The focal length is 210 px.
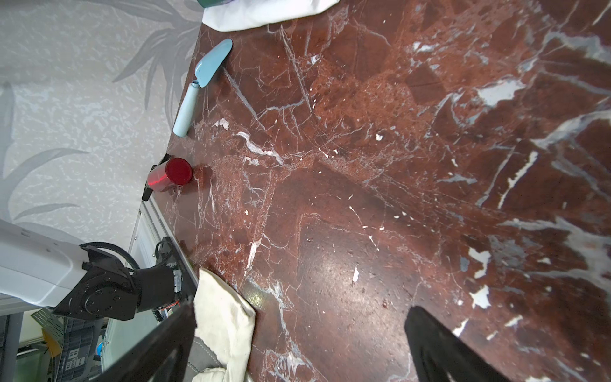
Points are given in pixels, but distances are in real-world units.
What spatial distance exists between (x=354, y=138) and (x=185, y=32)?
545 millimetres

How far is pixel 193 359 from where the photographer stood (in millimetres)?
311

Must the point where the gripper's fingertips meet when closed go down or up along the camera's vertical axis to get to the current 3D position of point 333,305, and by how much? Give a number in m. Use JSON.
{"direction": "down", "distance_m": 0.048}

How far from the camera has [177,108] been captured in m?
0.566

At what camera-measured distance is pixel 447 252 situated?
14.8 centimetres

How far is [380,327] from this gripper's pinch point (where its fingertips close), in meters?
0.112

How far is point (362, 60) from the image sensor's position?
206mm

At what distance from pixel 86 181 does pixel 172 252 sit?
30.6 cm

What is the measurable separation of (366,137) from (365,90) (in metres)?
0.043

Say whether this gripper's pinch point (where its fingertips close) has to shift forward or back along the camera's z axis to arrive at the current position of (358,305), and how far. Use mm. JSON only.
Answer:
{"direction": "forward", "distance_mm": 89}

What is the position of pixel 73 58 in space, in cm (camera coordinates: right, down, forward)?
(-43.7, -24.4, 41.9)

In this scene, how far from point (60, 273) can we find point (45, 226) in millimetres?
383

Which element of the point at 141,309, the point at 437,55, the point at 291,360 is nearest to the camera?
the point at 437,55

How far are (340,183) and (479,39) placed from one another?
0.452 feet

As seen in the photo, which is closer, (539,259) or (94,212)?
(539,259)

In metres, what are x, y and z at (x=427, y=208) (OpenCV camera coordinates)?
(0.096, 0.012, 0.158)

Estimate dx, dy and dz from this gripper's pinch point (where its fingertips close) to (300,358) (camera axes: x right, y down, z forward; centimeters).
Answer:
(0.4, 10.5, 12.0)

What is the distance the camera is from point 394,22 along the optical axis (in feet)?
0.621

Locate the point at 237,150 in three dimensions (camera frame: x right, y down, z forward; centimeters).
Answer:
(-9.1, -5.9, 32.5)

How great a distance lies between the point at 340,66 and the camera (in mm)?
222

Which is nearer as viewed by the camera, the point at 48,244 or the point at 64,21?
the point at 48,244

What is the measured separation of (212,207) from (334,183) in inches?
9.08

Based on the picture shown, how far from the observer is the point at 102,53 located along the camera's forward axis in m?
0.441

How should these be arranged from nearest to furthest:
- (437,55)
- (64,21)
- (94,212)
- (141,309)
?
1. (437,55)
2. (141,309)
3. (64,21)
4. (94,212)

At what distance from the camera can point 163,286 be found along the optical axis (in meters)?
0.354

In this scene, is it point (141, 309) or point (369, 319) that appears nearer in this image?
point (369, 319)

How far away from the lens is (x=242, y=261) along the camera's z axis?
0.290 metres
